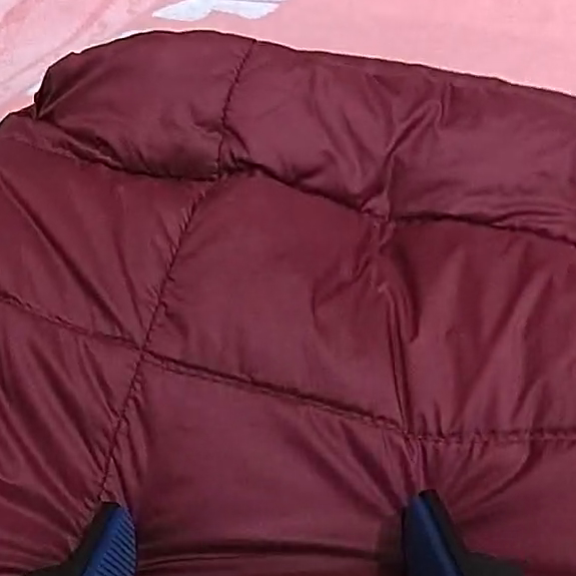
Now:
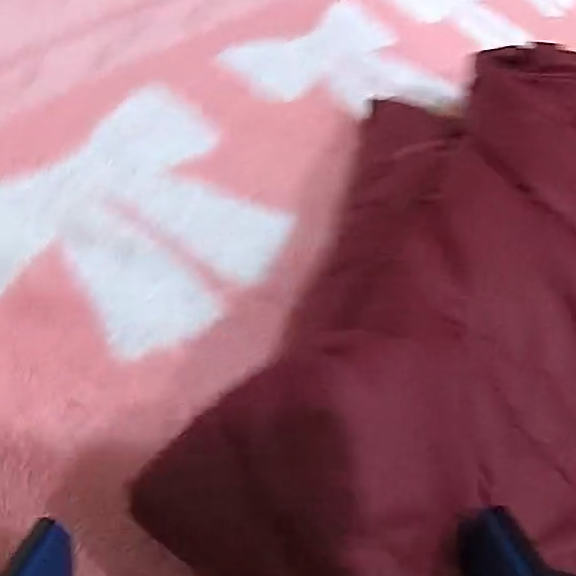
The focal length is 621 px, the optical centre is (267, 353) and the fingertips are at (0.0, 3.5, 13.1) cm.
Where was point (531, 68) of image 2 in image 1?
[47, 104]
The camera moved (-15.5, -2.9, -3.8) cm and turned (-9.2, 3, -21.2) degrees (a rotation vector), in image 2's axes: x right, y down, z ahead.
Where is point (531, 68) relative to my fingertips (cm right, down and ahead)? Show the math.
Same point in image 1: (47, 104)
Lens distortion: too large to triangulate
Depth: about 22.1 cm
Right of the camera: about 11.0 cm
Down from the camera: about -11.8 cm
From the fingertips = (right, down, depth) - fingertips = (11.0, -11.8, 22.1) - (0.0, 3.5, 13.1) = (11.0, -15.3, 9.0) cm
Between the fingers? no
